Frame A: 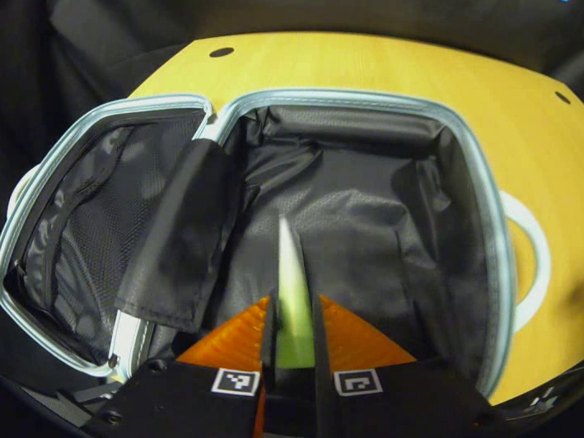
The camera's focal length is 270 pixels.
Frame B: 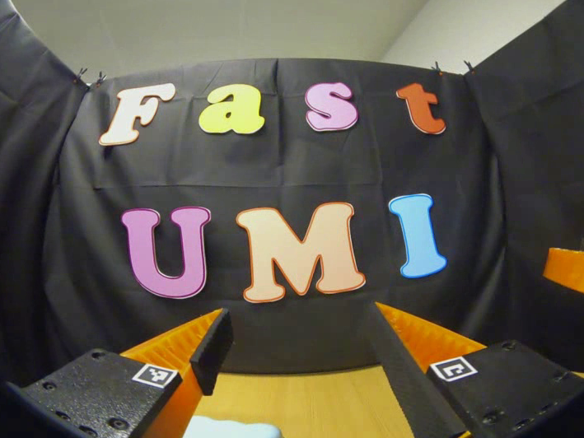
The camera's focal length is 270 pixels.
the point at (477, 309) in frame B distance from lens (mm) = 634
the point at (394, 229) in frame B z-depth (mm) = 726
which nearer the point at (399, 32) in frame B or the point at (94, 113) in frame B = point at (94, 113) in frame B
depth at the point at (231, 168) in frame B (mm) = 736
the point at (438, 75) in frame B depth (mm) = 811
